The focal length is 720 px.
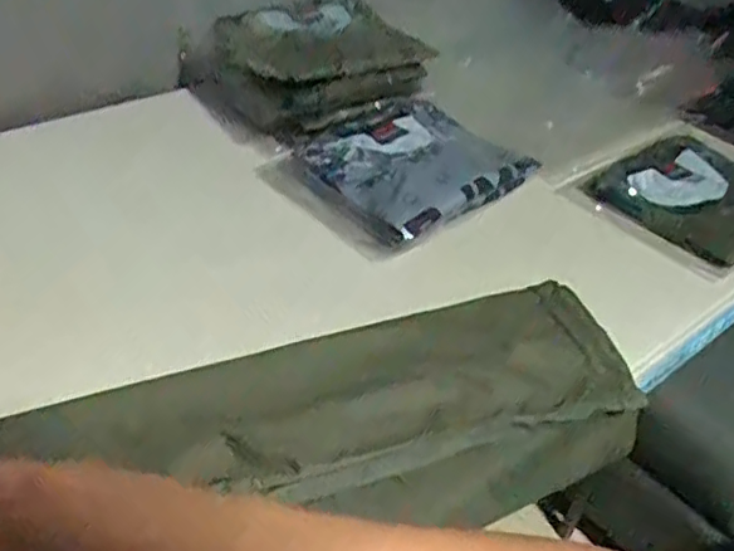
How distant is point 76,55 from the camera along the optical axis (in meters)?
0.780

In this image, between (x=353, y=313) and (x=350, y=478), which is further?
(x=353, y=313)

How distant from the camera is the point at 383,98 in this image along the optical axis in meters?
0.781

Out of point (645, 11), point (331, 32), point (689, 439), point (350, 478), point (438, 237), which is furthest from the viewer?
point (689, 439)

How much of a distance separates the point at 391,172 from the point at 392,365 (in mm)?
213

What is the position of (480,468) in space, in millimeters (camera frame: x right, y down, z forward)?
(76, 129, 477)

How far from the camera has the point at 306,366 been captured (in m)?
0.551

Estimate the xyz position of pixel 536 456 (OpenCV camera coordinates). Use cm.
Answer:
(11.6, 12.4, 49.1)

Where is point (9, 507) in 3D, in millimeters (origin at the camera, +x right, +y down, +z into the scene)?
(-159, 103, 318)

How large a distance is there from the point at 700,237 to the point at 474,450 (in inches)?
16.03

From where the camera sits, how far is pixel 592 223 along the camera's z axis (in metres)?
0.755

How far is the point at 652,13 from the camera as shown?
0.930 metres

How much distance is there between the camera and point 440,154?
72.5 centimetres

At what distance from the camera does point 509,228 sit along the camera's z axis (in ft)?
2.683

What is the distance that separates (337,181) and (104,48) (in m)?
0.310

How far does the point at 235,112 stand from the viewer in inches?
30.62

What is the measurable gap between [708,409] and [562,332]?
3.628 feet

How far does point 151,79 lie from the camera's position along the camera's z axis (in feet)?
2.632

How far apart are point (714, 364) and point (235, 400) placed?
112.0 centimetres

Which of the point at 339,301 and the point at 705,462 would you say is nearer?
the point at 339,301

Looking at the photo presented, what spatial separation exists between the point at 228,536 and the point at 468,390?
0.238 metres

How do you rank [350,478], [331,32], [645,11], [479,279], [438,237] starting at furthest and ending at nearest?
[645,11]
[331,32]
[479,279]
[438,237]
[350,478]
